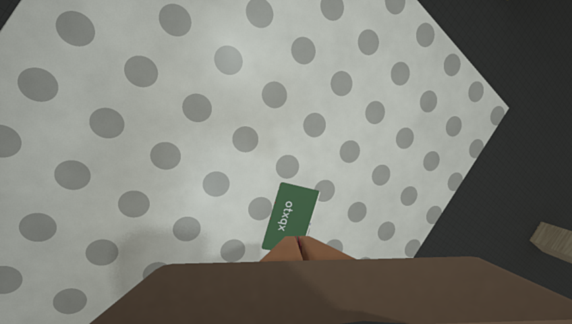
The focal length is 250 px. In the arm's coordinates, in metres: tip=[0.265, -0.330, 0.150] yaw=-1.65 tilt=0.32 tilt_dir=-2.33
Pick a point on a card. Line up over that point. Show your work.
Card: at (290, 214)
Going straight down, the gripper lands at: (259, 187)
Gap right in the image: about 0.037 m
Gap up in the image: about -0.037 m
Image right, in the arm's axes = (cos(yaw), sin(yaw)) = (cos(-1.65), sin(-1.65)) = (-0.079, -0.997)
Image up, in the arm's axes = (-sin(yaw), cos(yaw)) = (0.997, -0.079)
Move = gap right * image right + gap up * image up = 0.037 * (-0.079, -0.997) + (-0.037) * (0.997, -0.079) = (-0.040, -0.034) m
Target = tip + move = (0.265, -0.330) + (-0.040, -0.034) = (0.225, -0.364) m
Distance to move = sqrt((-0.040)^2 + (-0.034)^2) = 0.052 m
Lined up already (within 0.02 m)? 0.052 >= 0.02, so no
